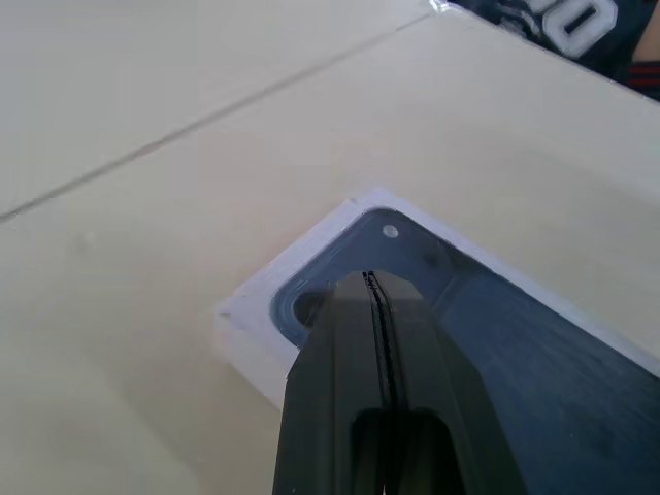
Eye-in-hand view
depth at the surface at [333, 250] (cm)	15
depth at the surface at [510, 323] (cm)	14
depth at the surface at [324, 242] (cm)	15
